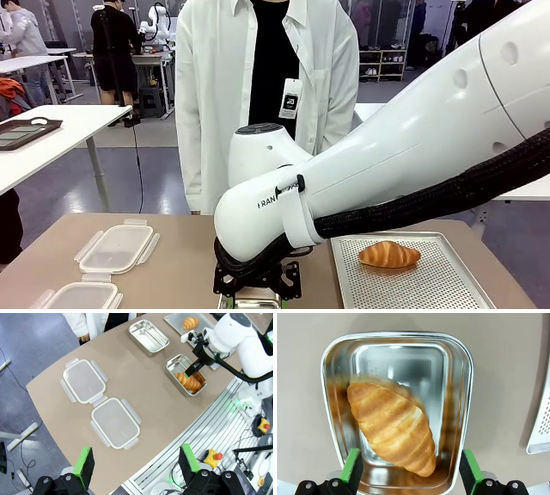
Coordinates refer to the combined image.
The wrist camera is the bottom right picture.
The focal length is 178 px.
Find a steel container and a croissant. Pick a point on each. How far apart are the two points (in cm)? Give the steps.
Steel container: at (468, 372), depth ≈ 13.5 cm
Croissant: at (392, 426), depth ≈ 17.4 cm
Offset in the image plane ≈ 8.1 cm
Depth offset = 17.4 - 13.5 = 3.9 cm
Straight-line distance = √(offset in the image plane² + depth offset²) = √(8.1² + 3.9²) = 9.0 cm
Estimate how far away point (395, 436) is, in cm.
17.4
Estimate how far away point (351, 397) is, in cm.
17.6
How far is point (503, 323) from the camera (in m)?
0.17
